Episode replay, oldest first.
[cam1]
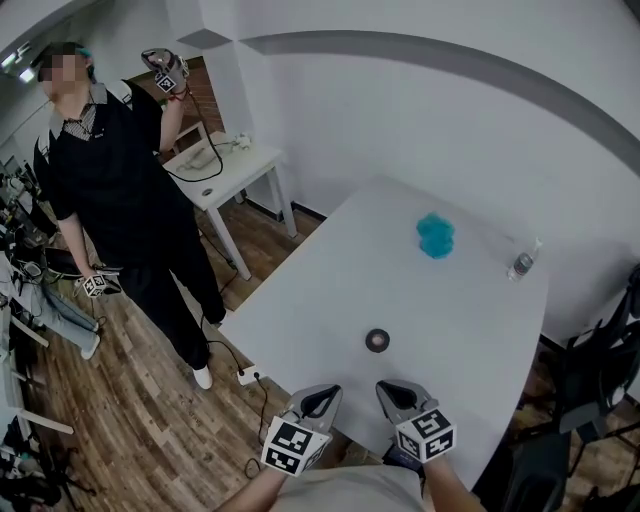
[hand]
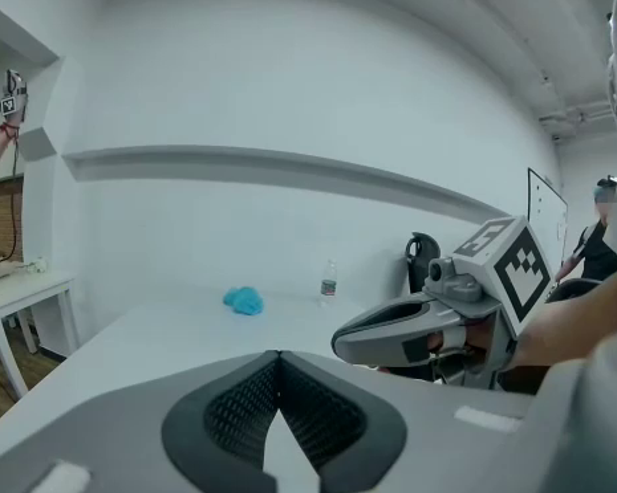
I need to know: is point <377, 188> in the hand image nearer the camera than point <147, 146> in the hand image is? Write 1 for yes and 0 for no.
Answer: 0
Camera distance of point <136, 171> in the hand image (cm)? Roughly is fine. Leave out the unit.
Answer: 88
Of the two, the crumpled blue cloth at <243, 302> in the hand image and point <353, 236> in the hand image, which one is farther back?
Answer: point <353, 236> in the hand image
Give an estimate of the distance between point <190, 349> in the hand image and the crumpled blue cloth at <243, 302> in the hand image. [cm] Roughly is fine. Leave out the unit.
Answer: 29
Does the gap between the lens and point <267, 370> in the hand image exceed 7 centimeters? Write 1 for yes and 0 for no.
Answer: 1
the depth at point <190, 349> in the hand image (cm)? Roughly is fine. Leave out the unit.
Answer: 44
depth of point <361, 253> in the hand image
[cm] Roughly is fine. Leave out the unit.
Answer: 128
